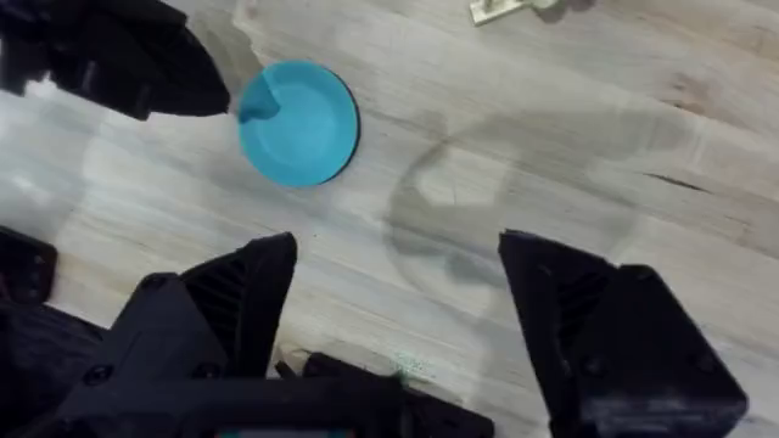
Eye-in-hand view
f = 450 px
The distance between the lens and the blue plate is 41.5 cm.
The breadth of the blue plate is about 11.4 cm.
